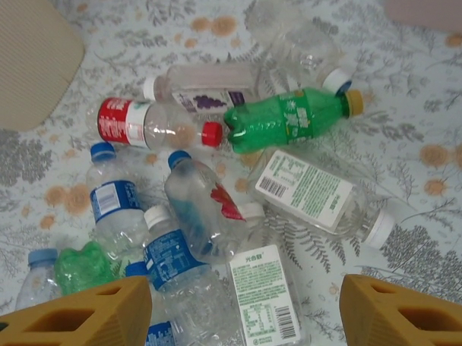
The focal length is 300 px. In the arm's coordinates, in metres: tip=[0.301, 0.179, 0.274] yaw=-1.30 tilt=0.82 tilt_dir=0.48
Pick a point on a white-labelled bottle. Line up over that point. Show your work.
White-labelled bottle: at (263, 300)
Where the gripper would land: (293, 288)
Error right in the image ~ -0.030 m
Error up in the image ~ -0.011 m
Image right, in the arm's axes = (cos(yaw), sin(yaw)) = (cos(-1.30), sin(-1.30)) = (0.267, -0.964)
Image up, in the arm's axes = (-sin(yaw), cos(yaw)) = (0.964, 0.267)
Move = error right * image right + error up * image up = -0.030 * (0.267, -0.964) + (-0.011) * (0.964, 0.267) = (-0.019, 0.026) m
Target = tip + move = (0.301, 0.179) + (-0.019, 0.026) = (0.282, 0.205) m
Distance to move = sqrt((-0.019)**2 + 0.026**2) = 0.032 m
Lined up already (within 0.02 m)? 0.032 >= 0.02, so no
